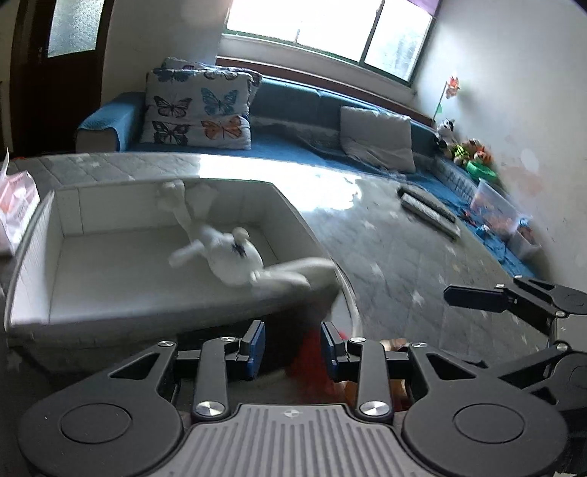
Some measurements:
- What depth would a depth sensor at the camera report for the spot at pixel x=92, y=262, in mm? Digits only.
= 256
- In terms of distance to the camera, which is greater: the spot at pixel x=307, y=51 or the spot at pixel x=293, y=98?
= spot at pixel x=307, y=51
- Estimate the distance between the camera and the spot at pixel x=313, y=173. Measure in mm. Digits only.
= 600
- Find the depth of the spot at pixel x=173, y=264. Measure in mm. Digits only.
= 263
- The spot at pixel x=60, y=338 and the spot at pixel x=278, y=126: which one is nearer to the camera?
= spot at pixel x=60, y=338
